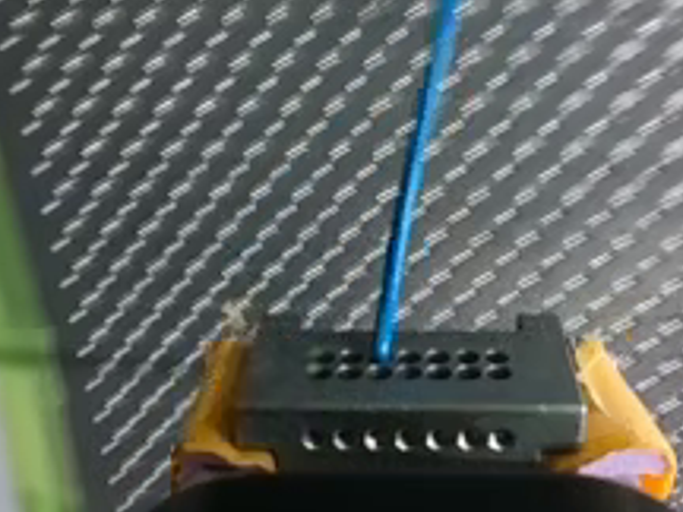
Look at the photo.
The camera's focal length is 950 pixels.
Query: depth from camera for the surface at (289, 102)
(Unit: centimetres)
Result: 41 centimetres
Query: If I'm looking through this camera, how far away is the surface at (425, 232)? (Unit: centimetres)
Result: 42 centimetres
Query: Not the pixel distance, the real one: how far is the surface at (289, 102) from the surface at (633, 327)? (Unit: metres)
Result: 0.18 metres
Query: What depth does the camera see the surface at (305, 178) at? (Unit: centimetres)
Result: 43 centimetres
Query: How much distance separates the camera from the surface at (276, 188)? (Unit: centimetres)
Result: 43 centimetres
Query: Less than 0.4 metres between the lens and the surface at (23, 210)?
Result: no
